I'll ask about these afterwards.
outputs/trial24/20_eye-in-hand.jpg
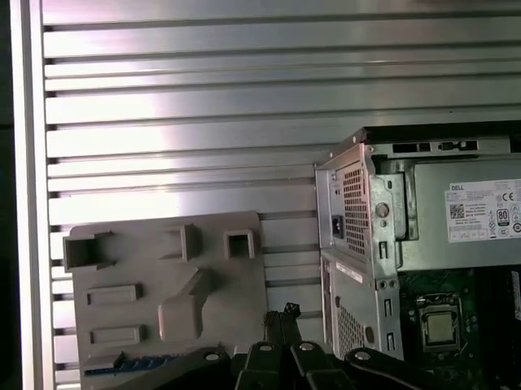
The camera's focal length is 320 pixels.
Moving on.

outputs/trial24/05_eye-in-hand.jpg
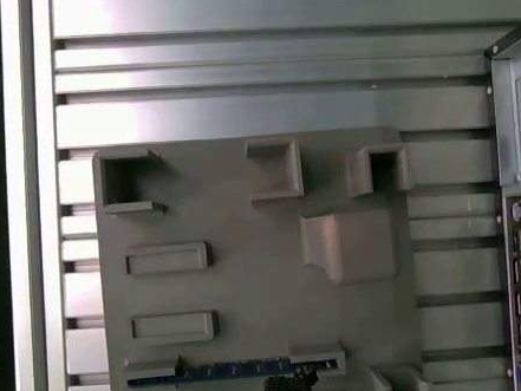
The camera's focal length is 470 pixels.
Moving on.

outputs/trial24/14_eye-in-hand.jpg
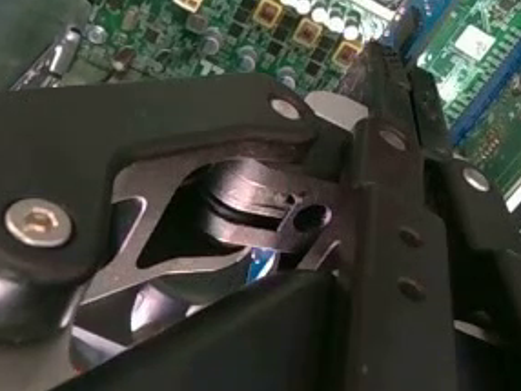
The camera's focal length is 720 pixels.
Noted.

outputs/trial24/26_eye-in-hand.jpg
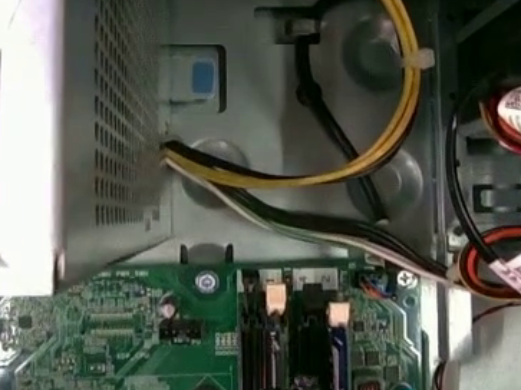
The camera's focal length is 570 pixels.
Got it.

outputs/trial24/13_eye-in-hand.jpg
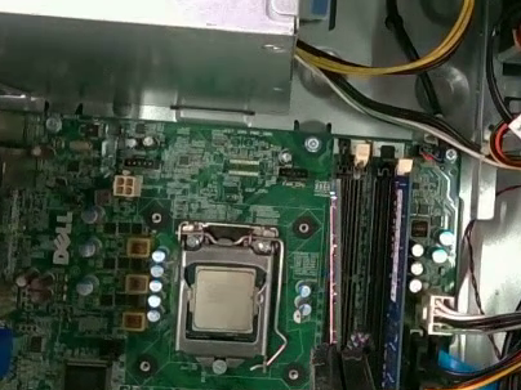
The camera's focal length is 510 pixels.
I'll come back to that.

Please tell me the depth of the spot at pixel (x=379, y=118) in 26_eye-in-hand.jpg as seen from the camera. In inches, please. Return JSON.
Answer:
{"answer_in": 8.9}
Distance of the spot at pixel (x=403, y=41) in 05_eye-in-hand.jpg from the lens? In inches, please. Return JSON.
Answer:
{"answer_in": 13.5}
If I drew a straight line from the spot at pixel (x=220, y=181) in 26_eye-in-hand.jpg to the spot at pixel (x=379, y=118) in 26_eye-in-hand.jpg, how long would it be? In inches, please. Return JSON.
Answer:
{"answer_in": 3.0}
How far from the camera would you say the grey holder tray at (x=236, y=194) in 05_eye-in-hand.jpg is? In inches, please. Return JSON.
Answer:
{"answer_in": 12.7}
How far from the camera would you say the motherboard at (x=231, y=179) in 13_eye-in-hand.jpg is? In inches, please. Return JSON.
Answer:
{"answer_in": 10.5}
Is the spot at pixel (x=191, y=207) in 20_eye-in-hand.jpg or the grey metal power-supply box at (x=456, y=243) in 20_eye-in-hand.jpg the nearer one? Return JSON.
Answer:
{"answer": "grey metal power-supply box at (x=456, y=243) in 20_eye-in-hand.jpg"}
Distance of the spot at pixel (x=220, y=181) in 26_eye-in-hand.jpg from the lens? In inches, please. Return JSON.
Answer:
{"answer_in": 7.4}
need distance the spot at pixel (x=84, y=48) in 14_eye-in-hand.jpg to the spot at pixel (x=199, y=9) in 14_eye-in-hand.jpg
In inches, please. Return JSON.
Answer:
{"answer_in": 2.2}
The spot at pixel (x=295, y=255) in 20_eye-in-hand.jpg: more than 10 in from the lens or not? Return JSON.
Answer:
{"answer": true}
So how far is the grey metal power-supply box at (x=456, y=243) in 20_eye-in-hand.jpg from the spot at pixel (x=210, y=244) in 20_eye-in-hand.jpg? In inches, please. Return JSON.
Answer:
{"answer_in": 9.5}
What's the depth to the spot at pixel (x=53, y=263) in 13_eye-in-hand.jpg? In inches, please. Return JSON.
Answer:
{"answer_in": 10.6}
